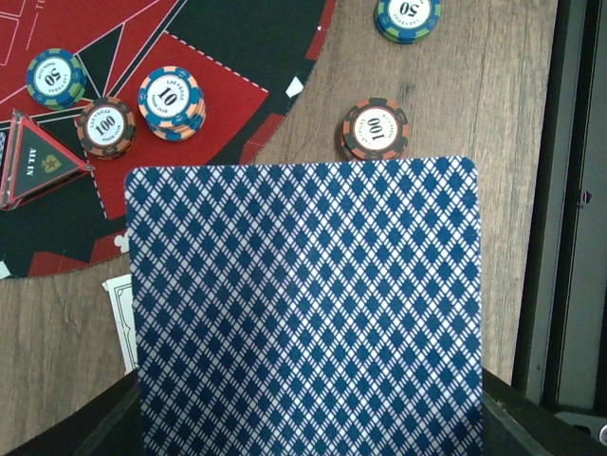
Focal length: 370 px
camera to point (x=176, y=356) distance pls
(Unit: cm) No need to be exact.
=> 6 centimeters
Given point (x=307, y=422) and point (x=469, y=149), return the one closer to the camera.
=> Point (x=307, y=422)
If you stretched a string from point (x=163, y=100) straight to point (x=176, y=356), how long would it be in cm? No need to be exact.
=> 21 centimeters
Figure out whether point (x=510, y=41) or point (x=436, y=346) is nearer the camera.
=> Point (x=436, y=346)
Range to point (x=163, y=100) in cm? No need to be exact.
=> 23 centimeters
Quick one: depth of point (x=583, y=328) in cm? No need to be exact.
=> 22 centimeters
